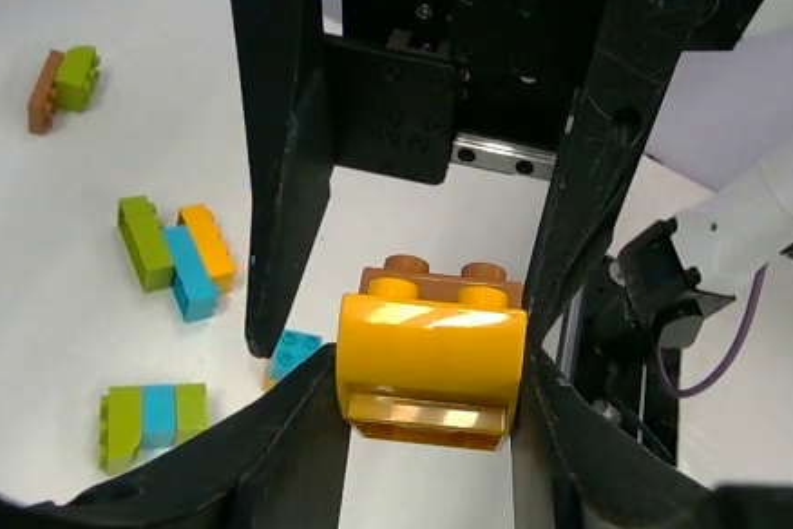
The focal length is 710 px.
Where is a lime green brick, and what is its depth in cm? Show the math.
Pixel: (78, 75)
Endpoints: (66, 110), (87, 46)
Size in the image = √((87 − 66)² + (110 − 46)²) = 67 px
Real size ≈ 5.3 cm
Depth = focal length × real size ÷ size in the image = 710 × 5.3 ÷ 67 = 56.2 cm
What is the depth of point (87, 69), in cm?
55.4
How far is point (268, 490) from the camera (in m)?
0.083
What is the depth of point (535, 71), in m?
0.196
